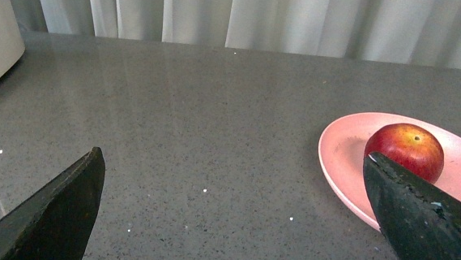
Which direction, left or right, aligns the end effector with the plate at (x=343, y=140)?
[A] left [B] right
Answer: [B]
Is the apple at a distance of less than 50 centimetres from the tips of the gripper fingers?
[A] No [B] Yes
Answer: [B]
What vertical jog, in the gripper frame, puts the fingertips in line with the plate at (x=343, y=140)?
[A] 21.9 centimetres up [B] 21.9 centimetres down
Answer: [B]
